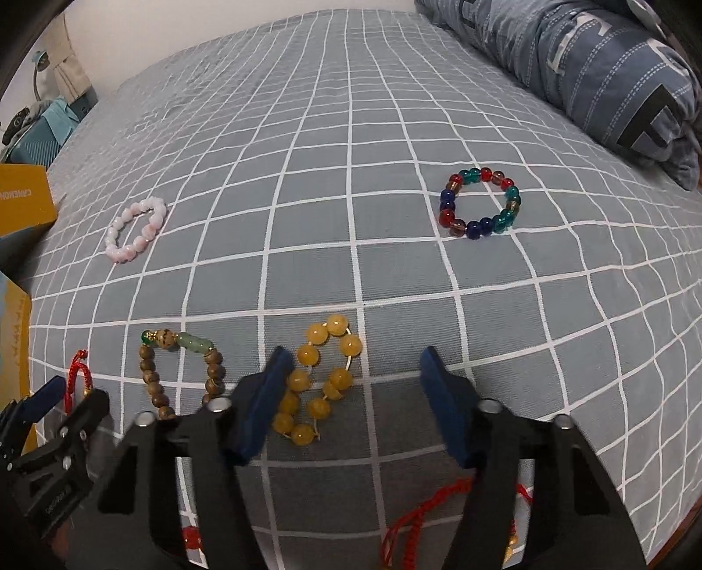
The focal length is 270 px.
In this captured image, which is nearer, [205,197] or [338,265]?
[338,265]

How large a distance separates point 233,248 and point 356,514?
0.16 meters

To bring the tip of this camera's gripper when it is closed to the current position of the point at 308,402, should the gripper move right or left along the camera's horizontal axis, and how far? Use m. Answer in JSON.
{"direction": "left", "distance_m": 0.023}

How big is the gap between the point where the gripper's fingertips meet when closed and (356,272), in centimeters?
4.5

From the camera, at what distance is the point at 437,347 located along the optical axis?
0.391ft

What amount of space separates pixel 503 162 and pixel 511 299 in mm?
127

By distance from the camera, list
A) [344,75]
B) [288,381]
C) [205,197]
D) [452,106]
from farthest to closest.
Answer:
[344,75]
[452,106]
[205,197]
[288,381]

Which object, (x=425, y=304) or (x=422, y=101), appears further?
(x=422, y=101)

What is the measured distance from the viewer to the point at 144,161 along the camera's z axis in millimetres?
242

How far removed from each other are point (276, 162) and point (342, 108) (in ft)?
0.39

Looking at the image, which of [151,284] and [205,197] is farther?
[205,197]

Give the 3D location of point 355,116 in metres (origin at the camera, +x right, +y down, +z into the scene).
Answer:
(-0.003, -0.169, 0.232)

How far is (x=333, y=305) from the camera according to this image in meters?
0.13

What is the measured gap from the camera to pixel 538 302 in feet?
0.41

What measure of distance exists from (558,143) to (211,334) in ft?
1.18

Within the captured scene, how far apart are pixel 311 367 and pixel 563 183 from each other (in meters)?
0.23

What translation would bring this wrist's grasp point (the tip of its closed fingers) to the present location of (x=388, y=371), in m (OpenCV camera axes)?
(0.012, 0.002, -0.014)

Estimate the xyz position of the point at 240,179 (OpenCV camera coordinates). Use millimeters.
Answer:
(-93, -84, 187)

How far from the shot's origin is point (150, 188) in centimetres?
20.1

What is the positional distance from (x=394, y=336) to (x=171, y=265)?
0.15m

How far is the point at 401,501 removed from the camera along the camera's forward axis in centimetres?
8.7

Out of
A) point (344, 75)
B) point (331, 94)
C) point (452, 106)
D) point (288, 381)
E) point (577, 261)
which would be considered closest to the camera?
point (288, 381)

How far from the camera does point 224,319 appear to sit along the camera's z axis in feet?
0.42

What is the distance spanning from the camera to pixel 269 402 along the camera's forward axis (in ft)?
0.27

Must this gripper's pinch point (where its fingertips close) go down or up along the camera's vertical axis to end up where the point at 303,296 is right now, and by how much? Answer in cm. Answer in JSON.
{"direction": "up", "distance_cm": 3.1}

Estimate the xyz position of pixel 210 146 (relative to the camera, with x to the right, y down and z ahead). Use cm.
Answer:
(-15.6, -14.7, 22.7)

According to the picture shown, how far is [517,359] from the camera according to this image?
11.2cm
